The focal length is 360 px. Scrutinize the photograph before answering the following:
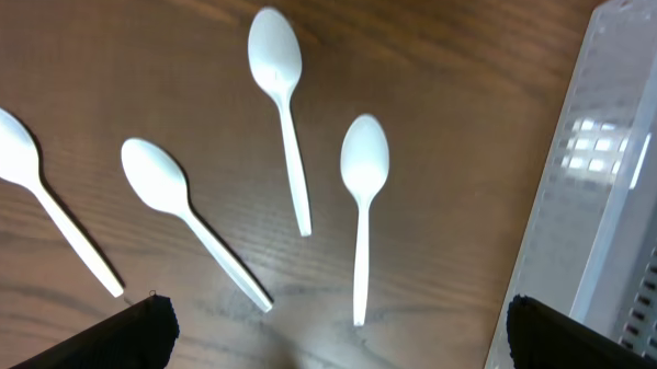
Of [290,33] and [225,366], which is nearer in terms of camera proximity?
[290,33]

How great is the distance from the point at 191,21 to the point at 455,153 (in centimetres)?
22.0

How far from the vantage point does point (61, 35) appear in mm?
257

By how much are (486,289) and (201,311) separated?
9.32 inches

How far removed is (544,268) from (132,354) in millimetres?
265

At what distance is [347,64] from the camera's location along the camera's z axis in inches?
10.48

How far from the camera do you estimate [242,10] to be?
0.259 m

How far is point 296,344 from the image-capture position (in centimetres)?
29.5

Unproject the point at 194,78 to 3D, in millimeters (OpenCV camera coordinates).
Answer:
(-98, -78, 264)

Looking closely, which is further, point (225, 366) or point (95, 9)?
point (225, 366)

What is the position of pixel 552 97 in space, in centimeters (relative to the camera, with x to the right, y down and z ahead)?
(17.6, -6.8, 27.5)

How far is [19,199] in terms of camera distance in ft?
0.891

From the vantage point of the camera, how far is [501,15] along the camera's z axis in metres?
0.265

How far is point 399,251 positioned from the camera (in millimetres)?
287

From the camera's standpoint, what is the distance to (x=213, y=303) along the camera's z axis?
28.8cm

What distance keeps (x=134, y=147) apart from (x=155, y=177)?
2.7cm
